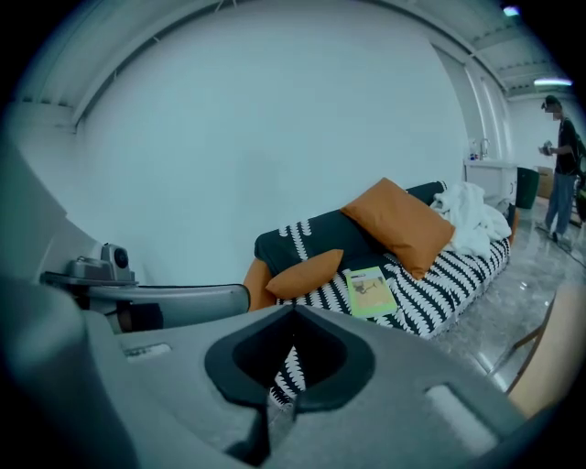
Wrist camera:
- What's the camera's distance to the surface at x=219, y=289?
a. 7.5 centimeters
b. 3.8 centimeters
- a
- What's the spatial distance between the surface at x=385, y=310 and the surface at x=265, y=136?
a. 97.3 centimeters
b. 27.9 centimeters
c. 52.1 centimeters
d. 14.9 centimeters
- a
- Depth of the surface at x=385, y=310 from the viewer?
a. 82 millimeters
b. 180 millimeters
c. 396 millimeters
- c
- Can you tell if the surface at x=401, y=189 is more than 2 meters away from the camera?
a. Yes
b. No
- b
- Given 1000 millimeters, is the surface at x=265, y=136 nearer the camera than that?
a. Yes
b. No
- a
